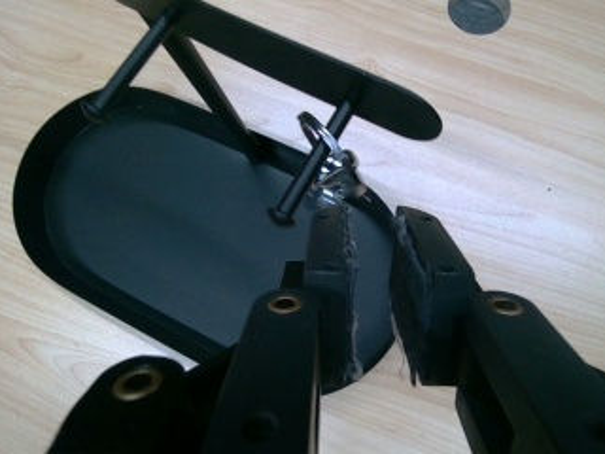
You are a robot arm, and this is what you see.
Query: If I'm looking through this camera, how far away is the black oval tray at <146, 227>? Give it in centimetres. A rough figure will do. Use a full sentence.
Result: The black oval tray at <146, 227> is at a depth of 32 centimetres.
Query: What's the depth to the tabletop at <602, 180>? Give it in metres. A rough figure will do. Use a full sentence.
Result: Along the camera's viewing axis, the tabletop at <602, 180> is 0.28 metres out.
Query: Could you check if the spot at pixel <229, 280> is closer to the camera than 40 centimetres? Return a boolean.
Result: True
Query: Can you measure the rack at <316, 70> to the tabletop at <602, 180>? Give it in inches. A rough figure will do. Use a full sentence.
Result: A straight line from the rack at <316, 70> to the tabletop at <602, 180> would be 11 inches long.
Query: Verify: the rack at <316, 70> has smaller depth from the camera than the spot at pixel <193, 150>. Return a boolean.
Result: True
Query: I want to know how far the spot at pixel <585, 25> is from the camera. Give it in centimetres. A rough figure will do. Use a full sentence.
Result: The spot at pixel <585, 25> appears at a camera distance of 30 centimetres.
